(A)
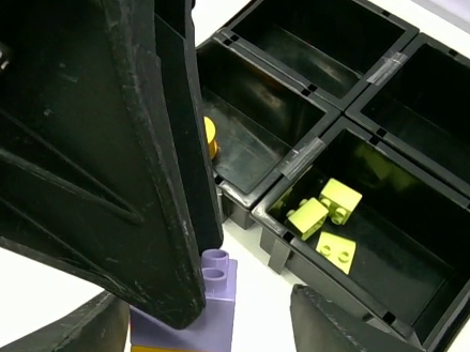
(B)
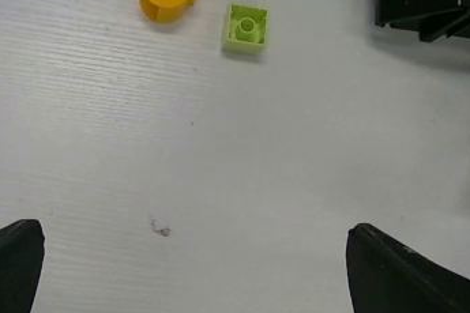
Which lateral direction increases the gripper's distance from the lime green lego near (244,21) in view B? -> left
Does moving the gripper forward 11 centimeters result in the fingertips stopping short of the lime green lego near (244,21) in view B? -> yes
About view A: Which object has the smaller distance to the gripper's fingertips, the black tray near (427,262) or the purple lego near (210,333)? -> purple lego
